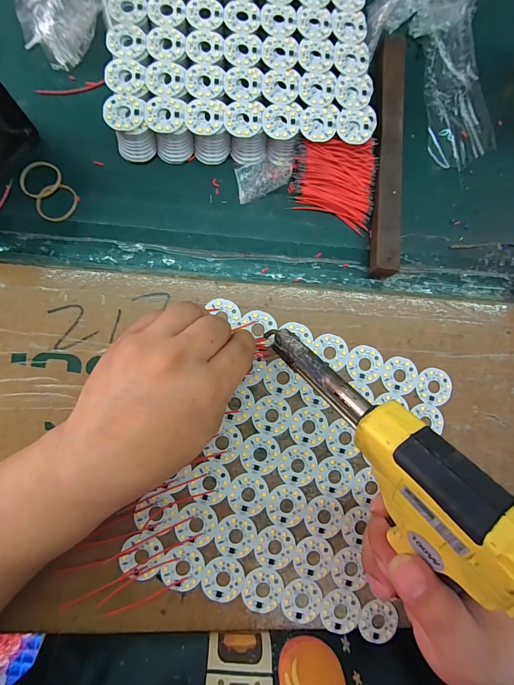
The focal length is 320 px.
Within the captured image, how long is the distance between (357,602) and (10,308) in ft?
1.131

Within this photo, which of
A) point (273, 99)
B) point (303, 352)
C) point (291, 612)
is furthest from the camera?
point (273, 99)

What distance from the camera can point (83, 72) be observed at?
0.883ft

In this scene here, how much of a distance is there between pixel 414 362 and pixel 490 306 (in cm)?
8.7

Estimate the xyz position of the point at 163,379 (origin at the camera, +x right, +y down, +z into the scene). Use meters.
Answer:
(-0.046, 0.018, 0.157)

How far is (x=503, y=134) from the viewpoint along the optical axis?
0.299m

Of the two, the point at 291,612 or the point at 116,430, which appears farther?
the point at 291,612

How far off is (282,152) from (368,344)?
7.06 inches

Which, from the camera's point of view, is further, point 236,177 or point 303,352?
point 236,177

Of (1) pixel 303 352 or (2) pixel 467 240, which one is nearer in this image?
(1) pixel 303 352

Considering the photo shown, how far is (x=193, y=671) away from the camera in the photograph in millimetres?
203

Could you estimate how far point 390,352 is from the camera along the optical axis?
0.863ft

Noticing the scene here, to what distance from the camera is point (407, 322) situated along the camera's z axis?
0.876ft

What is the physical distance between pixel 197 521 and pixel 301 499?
8.0 cm

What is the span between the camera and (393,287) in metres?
0.274

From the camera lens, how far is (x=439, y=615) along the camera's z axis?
0.493 ft

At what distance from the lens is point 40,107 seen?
262mm

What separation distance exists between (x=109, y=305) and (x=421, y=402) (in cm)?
26.2

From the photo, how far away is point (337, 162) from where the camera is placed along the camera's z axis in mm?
266

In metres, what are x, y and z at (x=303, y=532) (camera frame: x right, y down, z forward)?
(0.035, 0.145, 0.241)

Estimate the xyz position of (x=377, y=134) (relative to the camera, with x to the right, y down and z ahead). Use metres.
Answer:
(0.104, -0.179, 0.272)

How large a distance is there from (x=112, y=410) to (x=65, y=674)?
8.46 inches

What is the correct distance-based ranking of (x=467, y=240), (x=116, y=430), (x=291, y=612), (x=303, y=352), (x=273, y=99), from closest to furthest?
1. (x=116, y=430)
2. (x=303, y=352)
3. (x=291, y=612)
4. (x=273, y=99)
5. (x=467, y=240)
